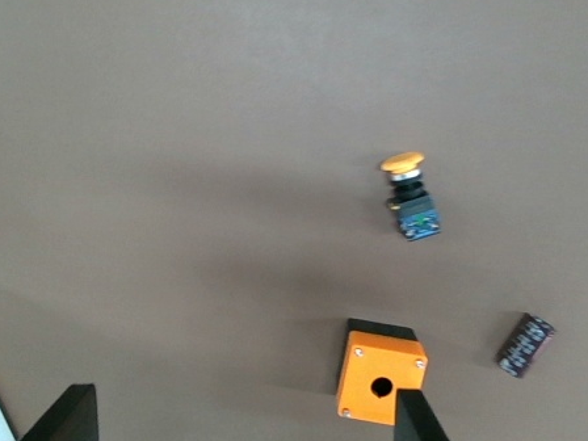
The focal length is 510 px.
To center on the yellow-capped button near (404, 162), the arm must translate right.
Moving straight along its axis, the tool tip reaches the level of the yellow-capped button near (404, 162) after 0.317 metres.
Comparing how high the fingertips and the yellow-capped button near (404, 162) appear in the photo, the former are lower.
